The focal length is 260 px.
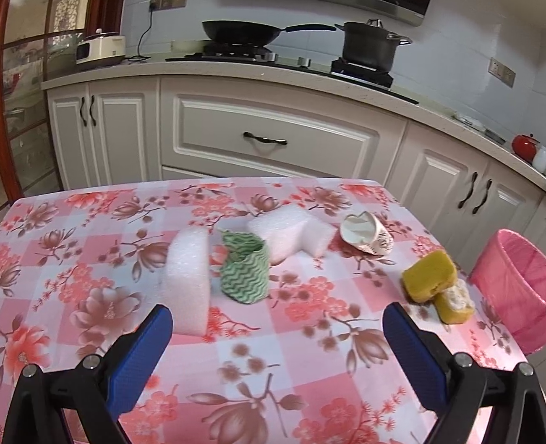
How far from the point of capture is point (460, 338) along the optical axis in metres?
0.239

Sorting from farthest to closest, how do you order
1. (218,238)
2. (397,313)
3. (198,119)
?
(198,119) > (218,238) > (397,313)

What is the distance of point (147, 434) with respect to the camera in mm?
131

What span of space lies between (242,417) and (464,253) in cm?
91.9

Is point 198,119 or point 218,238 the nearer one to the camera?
point 218,238

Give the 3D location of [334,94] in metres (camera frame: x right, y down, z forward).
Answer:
(0.154, -0.327, 0.591)

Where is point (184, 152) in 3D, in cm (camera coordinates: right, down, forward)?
(-29.3, -23.3, 80.3)

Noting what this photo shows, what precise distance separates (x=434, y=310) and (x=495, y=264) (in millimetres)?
161

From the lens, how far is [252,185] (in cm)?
45.9

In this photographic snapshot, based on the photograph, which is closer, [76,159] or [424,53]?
[424,53]

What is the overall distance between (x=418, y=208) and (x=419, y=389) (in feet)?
2.490

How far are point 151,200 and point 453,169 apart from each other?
76.1cm

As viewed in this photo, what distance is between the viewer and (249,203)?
1.345ft

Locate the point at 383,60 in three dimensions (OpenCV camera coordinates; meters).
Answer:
(0.365, -0.549, 0.689)

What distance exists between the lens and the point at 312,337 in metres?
0.234

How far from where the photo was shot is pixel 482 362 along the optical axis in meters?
0.207

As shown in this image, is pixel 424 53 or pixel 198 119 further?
pixel 424 53

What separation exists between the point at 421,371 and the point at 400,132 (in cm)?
67.3

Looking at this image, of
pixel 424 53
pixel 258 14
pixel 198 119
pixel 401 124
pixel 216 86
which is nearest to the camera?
pixel 401 124

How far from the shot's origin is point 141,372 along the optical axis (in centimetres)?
7.4

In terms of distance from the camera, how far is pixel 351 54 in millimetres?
713

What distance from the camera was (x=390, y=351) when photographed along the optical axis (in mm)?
224

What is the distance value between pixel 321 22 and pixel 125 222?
115.6cm
